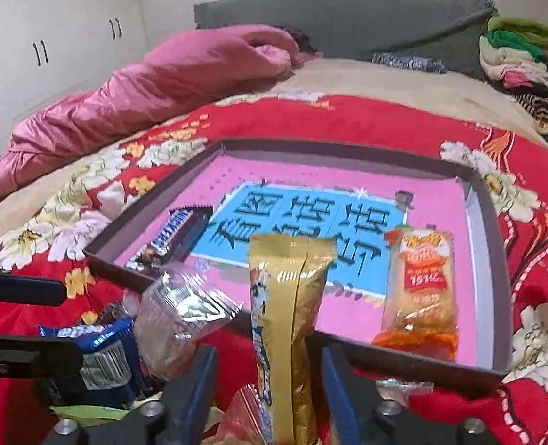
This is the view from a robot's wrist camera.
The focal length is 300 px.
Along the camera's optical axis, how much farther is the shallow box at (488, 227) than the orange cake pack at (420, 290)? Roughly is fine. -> ~49 millimeters
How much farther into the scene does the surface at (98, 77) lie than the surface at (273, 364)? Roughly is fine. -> ~1926 millimeters
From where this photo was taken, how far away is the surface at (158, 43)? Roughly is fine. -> ~2302 millimeters
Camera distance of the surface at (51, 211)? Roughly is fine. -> ~361 millimeters
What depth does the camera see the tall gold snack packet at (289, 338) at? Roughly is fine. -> ~107 millimeters
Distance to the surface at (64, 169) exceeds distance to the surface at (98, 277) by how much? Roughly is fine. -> ~395 millimeters
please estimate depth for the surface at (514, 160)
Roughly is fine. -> ~348 millimeters
